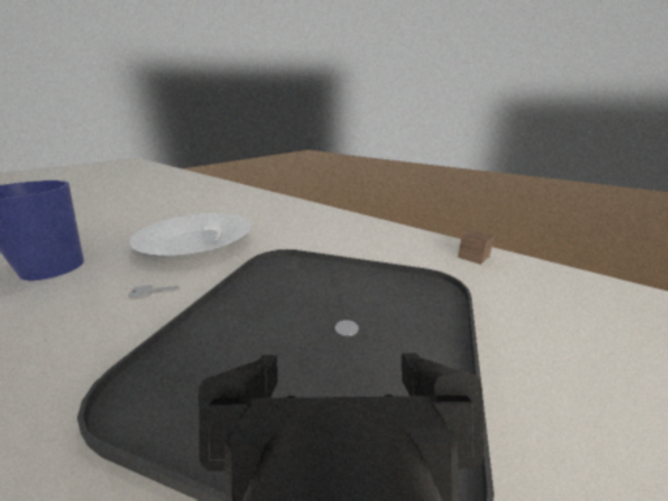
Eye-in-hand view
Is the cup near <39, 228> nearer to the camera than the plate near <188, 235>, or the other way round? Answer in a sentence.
Of the two, the plate near <188, 235> and the cup near <39, 228>, the one nearest the camera is the cup.
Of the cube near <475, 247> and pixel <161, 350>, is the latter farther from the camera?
no
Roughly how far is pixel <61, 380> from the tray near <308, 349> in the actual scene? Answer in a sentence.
Measured point to point, pixel <61, 380> and the tray near <308, 349> are 169 millimetres apart.
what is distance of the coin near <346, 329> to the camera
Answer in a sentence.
The z-distance from the camera to the coin near <346, 329> is 251 millimetres.
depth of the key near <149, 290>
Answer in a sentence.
Measured from the camera, the key near <149, 290> is 309 millimetres away.
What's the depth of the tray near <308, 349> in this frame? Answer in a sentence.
The tray near <308, 349> is at a depth of 234 millimetres.
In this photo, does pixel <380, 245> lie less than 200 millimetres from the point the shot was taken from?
no
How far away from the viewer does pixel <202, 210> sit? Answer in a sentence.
From the viewpoint of this photo, pixel <202, 210> is 550 millimetres away.
